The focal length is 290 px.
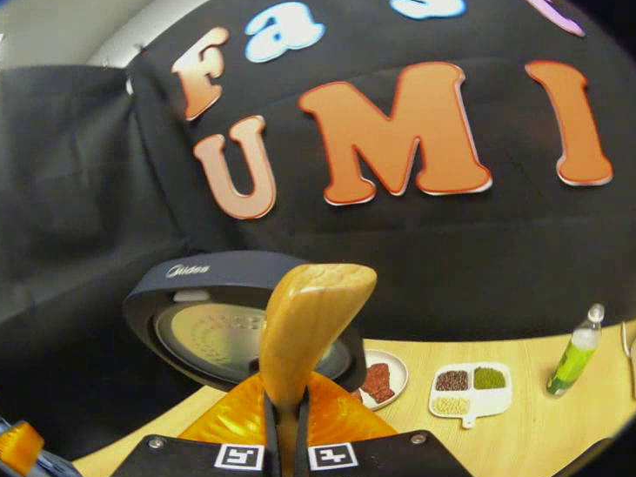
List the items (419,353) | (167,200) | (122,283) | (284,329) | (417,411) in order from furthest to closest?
(167,200) > (122,283) > (419,353) > (417,411) > (284,329)

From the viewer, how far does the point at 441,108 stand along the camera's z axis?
1.536 feet

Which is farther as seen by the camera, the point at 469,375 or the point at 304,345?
the point at 469,375

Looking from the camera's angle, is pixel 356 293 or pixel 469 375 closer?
pixel 356 293

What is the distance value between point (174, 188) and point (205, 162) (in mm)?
265

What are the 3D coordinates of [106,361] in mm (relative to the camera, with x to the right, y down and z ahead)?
(-690, 471, 640)

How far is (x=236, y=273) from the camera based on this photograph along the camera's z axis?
176 millimetres

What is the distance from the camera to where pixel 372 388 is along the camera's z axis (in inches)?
18.46

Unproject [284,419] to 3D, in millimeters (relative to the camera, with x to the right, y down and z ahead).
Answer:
(-11, 85, 92)

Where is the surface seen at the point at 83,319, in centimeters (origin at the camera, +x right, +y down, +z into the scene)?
(-74.4, 29.8, 61.9)

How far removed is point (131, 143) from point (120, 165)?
152 millimetres

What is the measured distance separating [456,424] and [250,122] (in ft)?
2.97

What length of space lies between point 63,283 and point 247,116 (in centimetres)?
82.6

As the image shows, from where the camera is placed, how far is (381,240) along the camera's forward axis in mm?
634

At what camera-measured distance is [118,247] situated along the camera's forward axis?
833 millimetres

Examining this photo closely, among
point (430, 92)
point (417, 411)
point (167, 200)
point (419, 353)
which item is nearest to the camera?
point (417, 411)

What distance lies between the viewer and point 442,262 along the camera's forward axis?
1.903 feet

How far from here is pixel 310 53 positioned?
0.54m

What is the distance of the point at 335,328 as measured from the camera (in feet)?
0.30

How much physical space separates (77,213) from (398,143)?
103.2 centimetres

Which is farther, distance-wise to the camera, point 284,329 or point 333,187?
point 333,187

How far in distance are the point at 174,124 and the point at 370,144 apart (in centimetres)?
75.2

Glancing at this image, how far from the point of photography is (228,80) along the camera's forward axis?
2.178 feet
